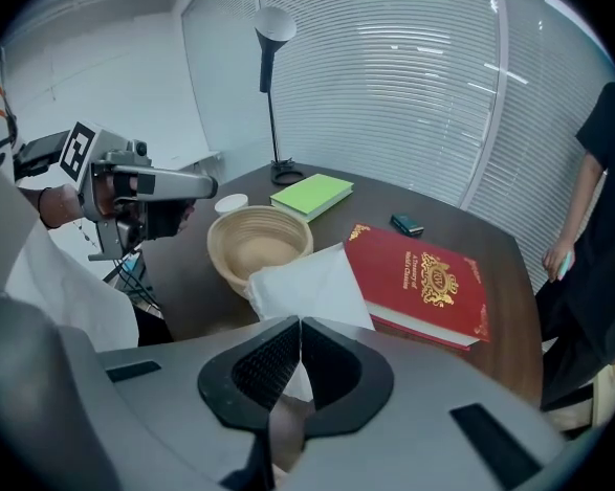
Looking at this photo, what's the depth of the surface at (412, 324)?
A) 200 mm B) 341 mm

A

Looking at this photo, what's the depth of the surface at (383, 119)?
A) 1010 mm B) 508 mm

B

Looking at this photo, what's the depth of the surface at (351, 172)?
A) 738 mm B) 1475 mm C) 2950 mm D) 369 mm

A

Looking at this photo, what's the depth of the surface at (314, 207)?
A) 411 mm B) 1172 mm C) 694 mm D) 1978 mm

A

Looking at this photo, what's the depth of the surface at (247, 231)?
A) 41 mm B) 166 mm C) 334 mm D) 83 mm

C

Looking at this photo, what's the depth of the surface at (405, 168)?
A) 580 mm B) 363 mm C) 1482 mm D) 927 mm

A

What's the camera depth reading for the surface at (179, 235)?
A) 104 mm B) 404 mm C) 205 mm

B

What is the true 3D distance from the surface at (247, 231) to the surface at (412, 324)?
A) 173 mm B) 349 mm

B

